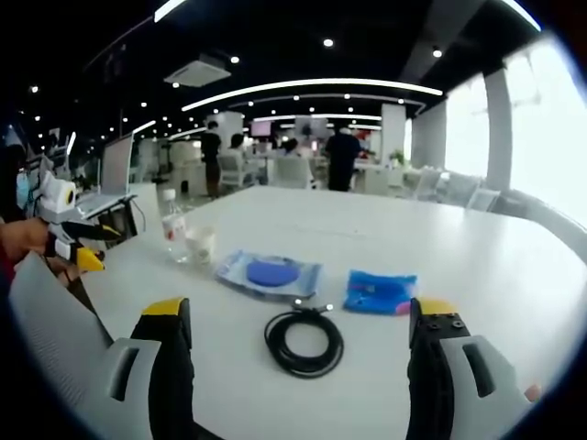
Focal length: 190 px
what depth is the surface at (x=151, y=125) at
397 cm
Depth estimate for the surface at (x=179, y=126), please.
440 cm
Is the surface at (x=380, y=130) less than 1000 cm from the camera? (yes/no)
yes
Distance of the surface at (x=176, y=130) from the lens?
441 cm
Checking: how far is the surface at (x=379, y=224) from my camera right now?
67 cm
